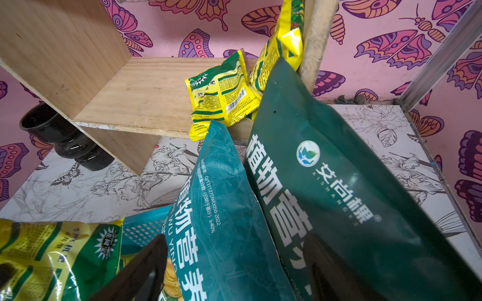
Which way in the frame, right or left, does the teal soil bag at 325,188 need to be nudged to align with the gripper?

Left.

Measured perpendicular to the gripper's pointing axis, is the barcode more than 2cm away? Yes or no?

Yes.

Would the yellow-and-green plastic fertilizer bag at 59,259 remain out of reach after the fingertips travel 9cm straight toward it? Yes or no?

Yes.

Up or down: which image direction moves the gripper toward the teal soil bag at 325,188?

Up.

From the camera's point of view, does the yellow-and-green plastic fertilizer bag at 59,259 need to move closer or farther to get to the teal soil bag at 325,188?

Closer.

